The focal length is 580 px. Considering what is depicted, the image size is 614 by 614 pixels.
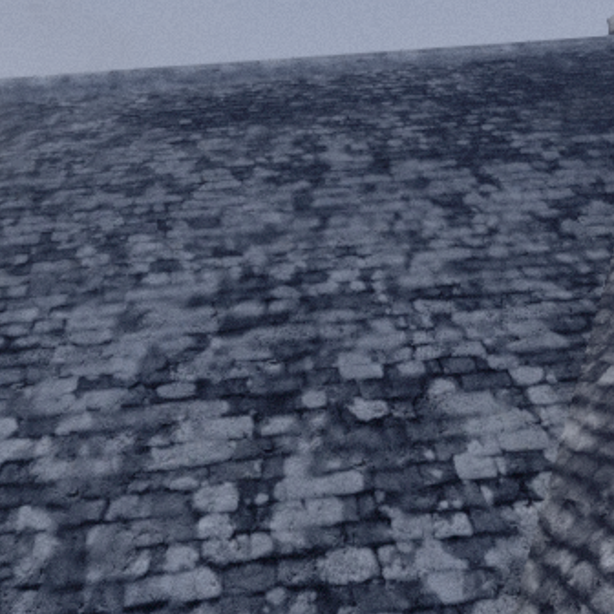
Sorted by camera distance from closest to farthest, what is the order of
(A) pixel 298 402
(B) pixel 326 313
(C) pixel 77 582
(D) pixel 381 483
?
(C) pixel 77 582, (D) pixel 381 483, (A) pixel 298 402, (B) pixel 326 313

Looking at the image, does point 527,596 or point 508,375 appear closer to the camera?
point 527,596

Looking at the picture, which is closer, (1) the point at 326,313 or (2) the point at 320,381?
(2) the point at 320,381

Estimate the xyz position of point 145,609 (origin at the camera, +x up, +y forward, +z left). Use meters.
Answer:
(-1.75, 3.16, 0.94)

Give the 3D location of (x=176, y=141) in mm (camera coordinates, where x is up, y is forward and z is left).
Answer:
(1852, 6766, 1506)

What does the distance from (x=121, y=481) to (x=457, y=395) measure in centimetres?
247

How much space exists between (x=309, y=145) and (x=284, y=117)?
71 centimetres

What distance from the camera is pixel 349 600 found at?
10.7 ft

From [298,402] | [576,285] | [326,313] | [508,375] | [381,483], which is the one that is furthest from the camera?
[576,285]

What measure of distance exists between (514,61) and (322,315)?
536 centimetres

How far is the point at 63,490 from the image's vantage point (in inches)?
143

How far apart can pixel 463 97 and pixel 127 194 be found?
4253 millimetres

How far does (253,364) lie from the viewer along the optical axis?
4.45 metres

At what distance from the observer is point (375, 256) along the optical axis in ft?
17.6

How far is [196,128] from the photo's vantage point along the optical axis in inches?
275

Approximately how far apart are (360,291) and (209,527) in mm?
2397

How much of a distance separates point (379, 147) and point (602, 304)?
2.89 m

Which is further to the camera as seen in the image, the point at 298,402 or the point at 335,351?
the point at 335,351

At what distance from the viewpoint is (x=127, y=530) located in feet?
11.4

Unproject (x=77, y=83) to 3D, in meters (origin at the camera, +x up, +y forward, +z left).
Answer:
(2.85, 7.64, 2.97)

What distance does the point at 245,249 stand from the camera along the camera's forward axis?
5.38 meters

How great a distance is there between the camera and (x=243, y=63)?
802 cm

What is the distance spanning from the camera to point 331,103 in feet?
24.4
